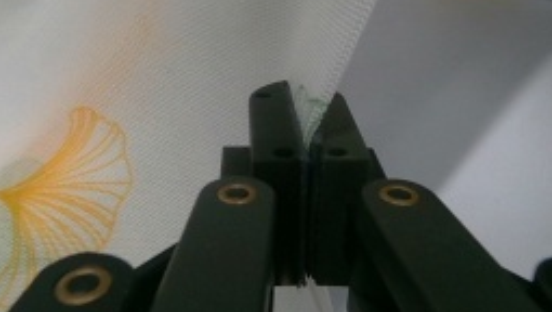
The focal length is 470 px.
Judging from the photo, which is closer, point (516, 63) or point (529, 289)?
point (529, 289)

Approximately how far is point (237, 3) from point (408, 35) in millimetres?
59

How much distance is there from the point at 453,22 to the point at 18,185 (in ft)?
0.460

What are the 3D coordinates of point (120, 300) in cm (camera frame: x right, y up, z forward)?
(-1.9, -1.8, 5.8)

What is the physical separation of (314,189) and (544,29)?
10.4 cm

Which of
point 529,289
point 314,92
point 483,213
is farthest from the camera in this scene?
point 483,213

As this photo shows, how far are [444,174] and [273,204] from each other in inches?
2.77

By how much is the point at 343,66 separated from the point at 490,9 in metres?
0.078

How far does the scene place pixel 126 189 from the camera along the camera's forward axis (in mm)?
129

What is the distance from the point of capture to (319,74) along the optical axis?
99mm

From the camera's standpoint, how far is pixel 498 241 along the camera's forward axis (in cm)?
12.0

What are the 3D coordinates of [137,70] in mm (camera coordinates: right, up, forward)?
(-40, 25, 134)

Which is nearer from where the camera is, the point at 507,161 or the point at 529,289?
the point at 529,289

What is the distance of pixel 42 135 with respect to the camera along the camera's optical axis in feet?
0.462

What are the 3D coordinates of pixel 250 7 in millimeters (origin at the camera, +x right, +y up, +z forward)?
(-6, 36, 112)

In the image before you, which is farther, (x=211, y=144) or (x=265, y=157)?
(x=211, y=144)

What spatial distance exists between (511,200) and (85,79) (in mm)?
126

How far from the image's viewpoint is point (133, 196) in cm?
12.5

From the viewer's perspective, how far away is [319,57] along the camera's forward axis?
0.100 meters

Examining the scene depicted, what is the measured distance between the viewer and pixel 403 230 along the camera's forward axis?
0.224 ft

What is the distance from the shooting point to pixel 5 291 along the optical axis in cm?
12.5

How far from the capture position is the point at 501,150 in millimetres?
129

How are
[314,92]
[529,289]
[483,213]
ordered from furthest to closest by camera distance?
[483,213], [314,92], [529,289]
